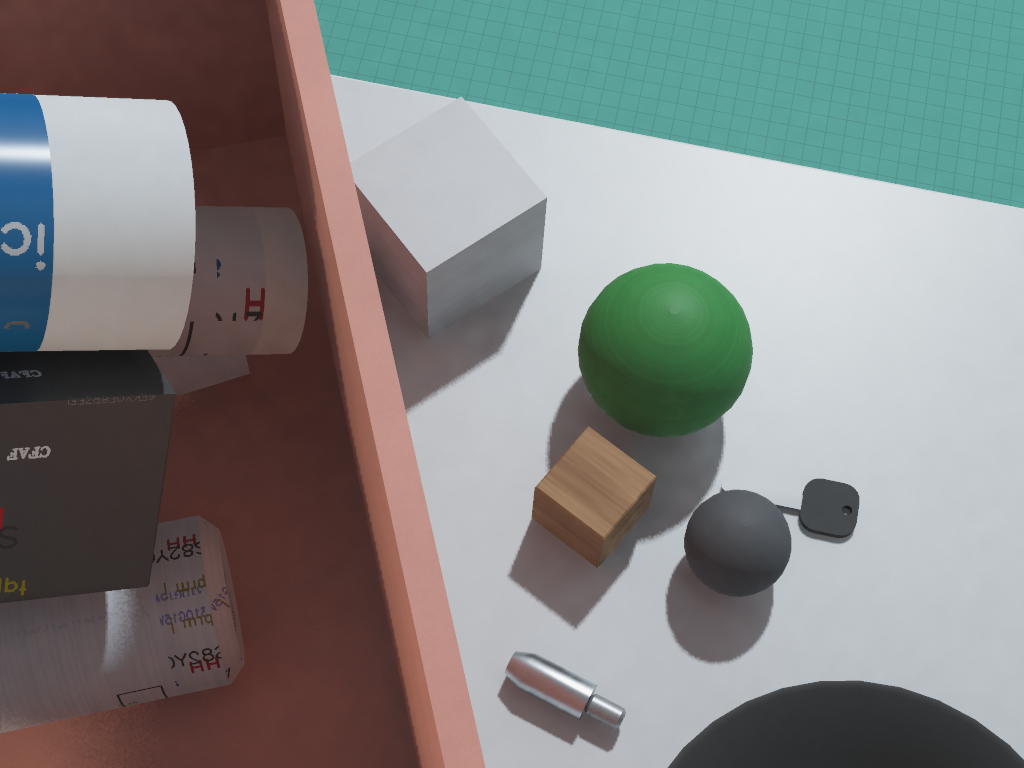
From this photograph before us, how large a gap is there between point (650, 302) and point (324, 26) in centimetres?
100.5

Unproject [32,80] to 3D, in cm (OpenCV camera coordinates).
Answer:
(-18.4, -11.6, 69.7)

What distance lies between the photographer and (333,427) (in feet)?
2.339

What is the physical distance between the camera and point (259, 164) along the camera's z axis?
0.763m

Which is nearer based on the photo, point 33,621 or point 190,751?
point 33,621

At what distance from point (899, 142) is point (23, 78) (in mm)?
1026

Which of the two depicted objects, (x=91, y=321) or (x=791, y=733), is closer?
(x=91, y=321)

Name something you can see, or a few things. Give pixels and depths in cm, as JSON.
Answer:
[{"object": "key", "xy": [815, 505], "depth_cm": 70.4}, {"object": "ball", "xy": [737, 543], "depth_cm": 65.9}]

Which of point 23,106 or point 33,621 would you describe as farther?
point 33,621

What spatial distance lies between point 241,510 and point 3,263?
21.3 centimetres

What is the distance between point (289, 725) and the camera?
2.173 feet

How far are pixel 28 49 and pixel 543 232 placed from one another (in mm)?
208

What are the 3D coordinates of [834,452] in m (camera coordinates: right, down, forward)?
(0.127, 0.027, 0.717)

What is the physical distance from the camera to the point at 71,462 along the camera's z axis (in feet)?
1.799

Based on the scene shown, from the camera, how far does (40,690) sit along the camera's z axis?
24.29 inches

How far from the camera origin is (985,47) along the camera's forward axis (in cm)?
161.8

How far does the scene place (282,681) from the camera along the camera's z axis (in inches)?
26.35

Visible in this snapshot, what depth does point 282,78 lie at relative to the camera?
26.30 inches
